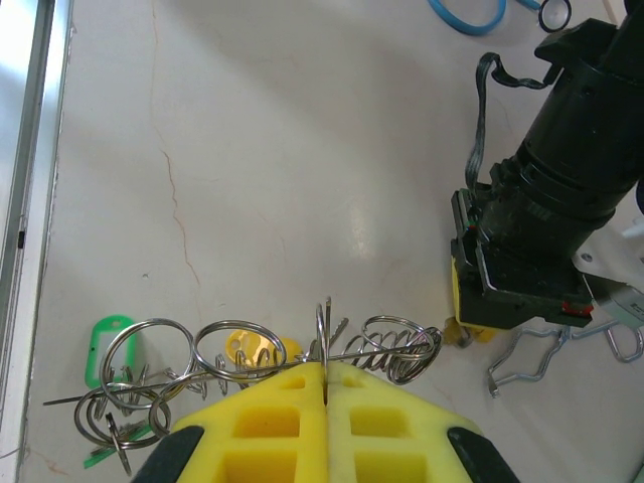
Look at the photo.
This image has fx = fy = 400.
Please tell me whether the surface at x=290, y=401 or the surface at x=287, y=75 is farther from the camera. Use a full sentence. Seen from the camera, of the surface at x=290, y=401 and the surface at x=287, y=75 the further one is the surface at x=287, y=75.
is the surface at x=239, y=422 nearer to camera compared to the surface at x=537, y=104
Answer yes or no. Yes
Which is nearer to the camera, would you say: the surface at x=293, y=147 or the surface at x=604, y=319? Use a full sentence. For the surface at x=293, y=147 versus the surface at x=604, y=319, closer to the camera is the surface at x=293, y=147.
Guess how far the surface at x=528, y=30 is from the lens. Measure in cm. Use a full sentence. Measured from the camera, the surface at x=528, y=30 is 50.6 cm away.
Please compute the straight-line distance between the surface at x=537, y=104 and the surface at x=290, y=401. Measure in cm. Use a full sentence. From the surface at x=537, y=104 to the surface at x=290, y=401 it is 50.5 cm.
